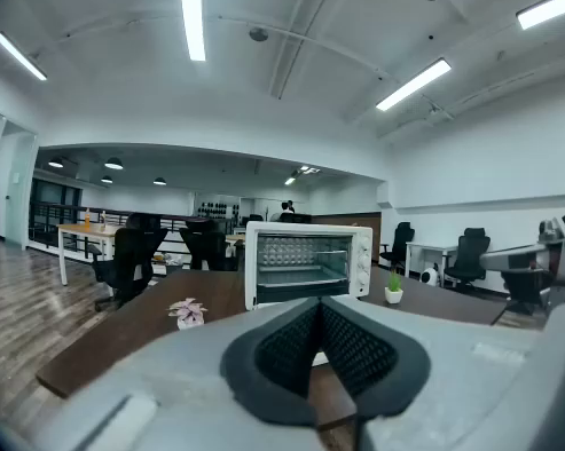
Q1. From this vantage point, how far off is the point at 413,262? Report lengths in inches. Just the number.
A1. 104.3

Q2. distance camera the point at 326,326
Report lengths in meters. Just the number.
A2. 0.098

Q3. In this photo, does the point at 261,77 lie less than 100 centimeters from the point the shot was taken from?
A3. No

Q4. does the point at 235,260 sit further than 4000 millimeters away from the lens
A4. No

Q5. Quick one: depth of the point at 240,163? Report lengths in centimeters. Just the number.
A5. 398.5

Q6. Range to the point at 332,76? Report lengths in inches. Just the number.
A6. 75.6

